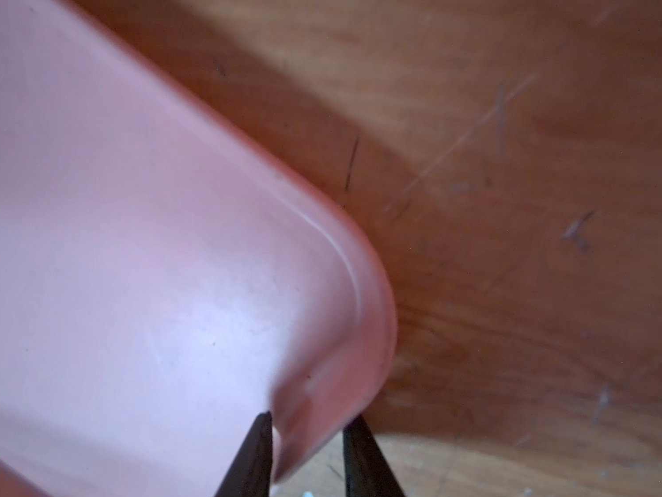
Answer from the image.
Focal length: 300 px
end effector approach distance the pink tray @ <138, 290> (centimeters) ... 1.5
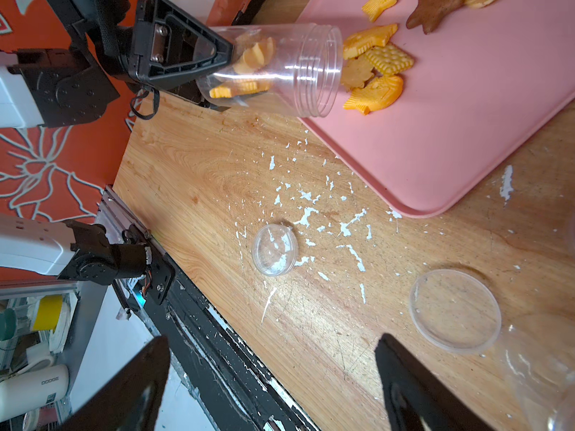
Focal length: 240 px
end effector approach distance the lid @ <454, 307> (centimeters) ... 9.6
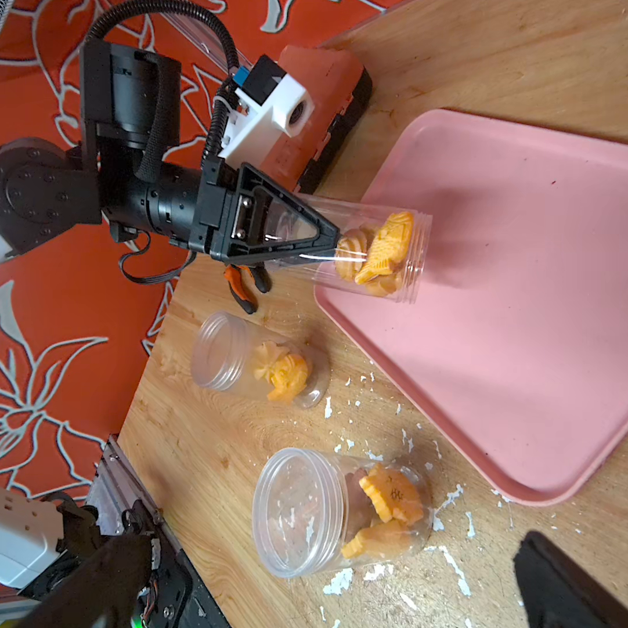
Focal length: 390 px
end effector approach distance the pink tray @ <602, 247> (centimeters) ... 19.7
